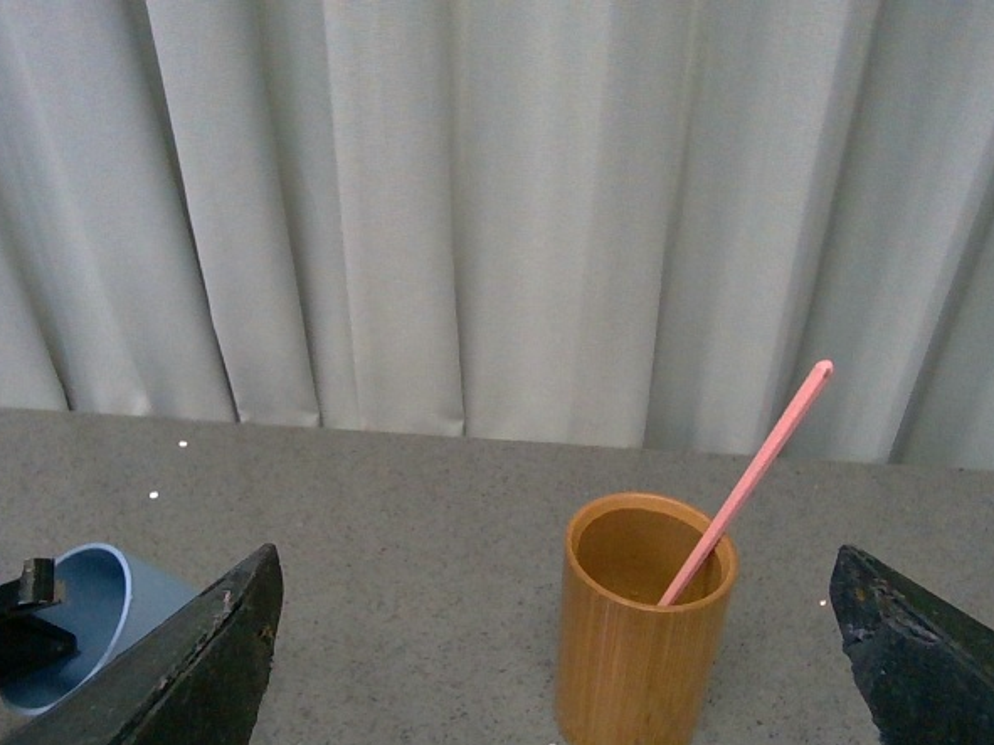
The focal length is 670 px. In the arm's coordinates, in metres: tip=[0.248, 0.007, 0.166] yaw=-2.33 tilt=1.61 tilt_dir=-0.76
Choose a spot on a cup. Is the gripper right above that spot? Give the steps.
Cup: at (634, 656)
Going straight down, the gripper lands: below the picture
Error right in the picture ≈ 0.055 m
Error up in the picture ≈ 0.144 m
Picture right, in the arm's axes = (cos(yaw), sin(yaw)) = (cos(-2.33), sin(-2.33)) = (-0.688, -0.725)
Picture up, in the arm's axes = (-sin(yaw), cos(yaw)) = (0.725, -0.688)
Move = error right × picture right + error up × picture up = 0.055 × (-0.688, -0.725) + 0.144 × (0.725, -0.688) = (0.067, -0.139) m
Goal = tip + move = (0.248, 0.007) + (0.067, -0.139) = (0.315, -0.132) m
Distance to move = √(0.067² + (-0.139)²) = 0.154 m
Lined up (within 0.02 m)? 0.154 ≥ 0.02, so no
